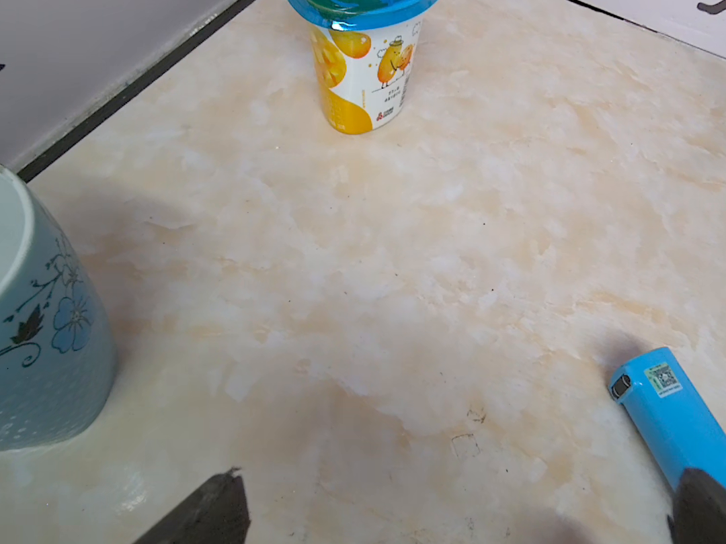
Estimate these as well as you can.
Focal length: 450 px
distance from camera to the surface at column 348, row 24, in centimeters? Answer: 25.2cm
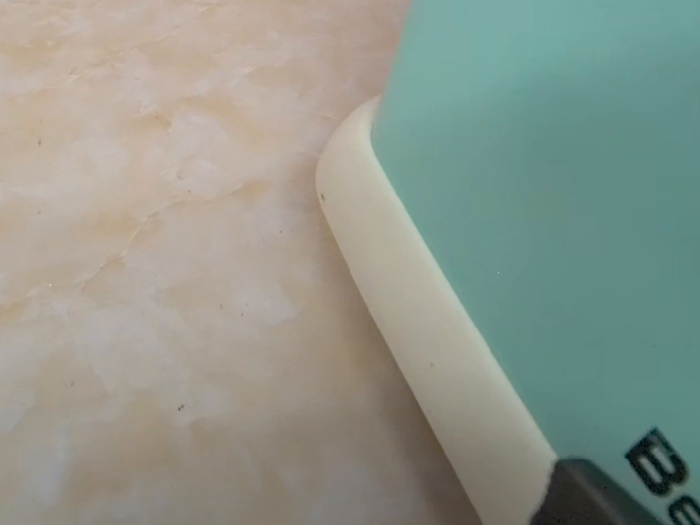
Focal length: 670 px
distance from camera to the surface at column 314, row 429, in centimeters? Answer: 21.0cm
